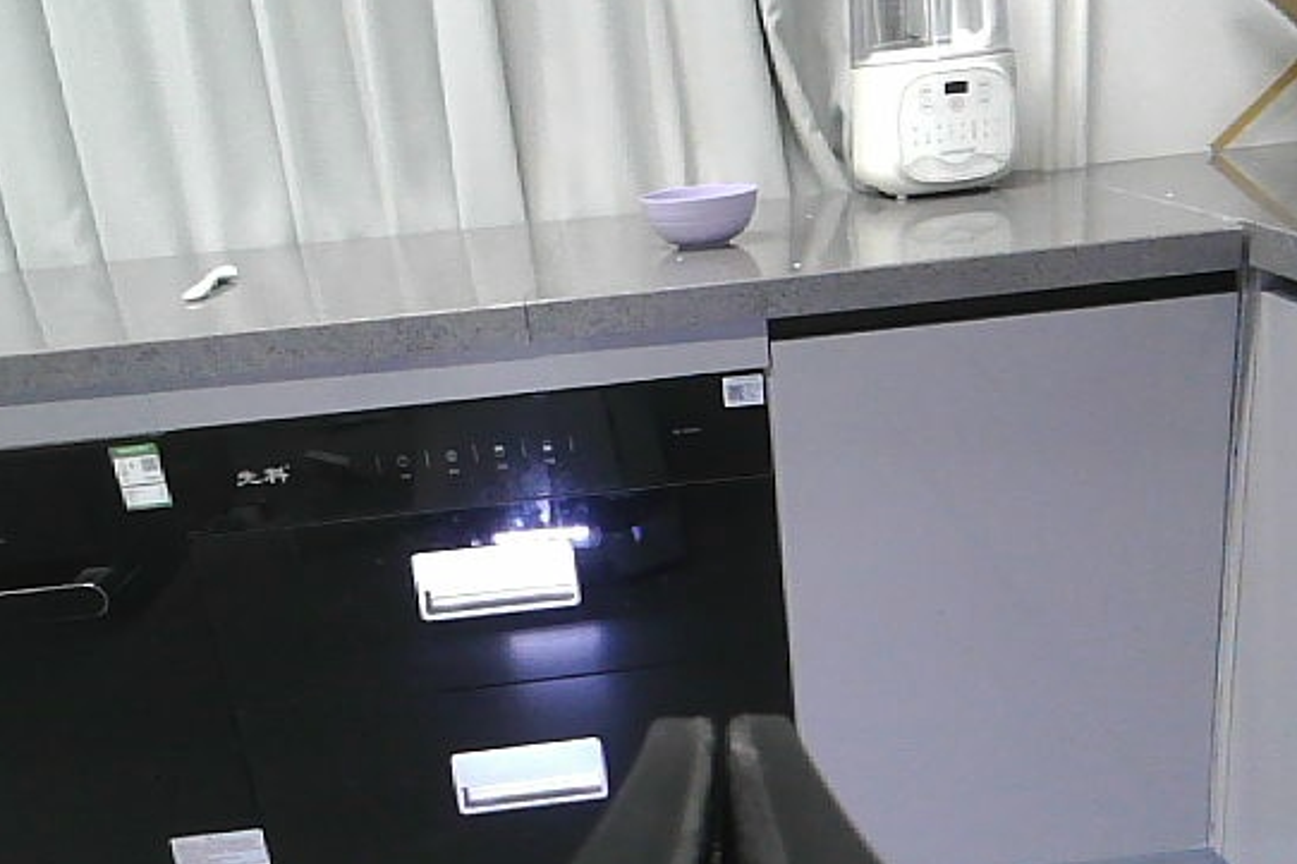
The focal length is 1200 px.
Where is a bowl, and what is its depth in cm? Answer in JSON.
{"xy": [690, 216], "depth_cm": 129.6}
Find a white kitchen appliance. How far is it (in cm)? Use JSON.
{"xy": [934, 80], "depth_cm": 146.9}
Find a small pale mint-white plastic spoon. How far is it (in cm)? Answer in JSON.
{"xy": [216, 276], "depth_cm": 139.5}
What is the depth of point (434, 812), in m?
1.339
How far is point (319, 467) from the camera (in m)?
1.185
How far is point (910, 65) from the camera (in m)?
1.467
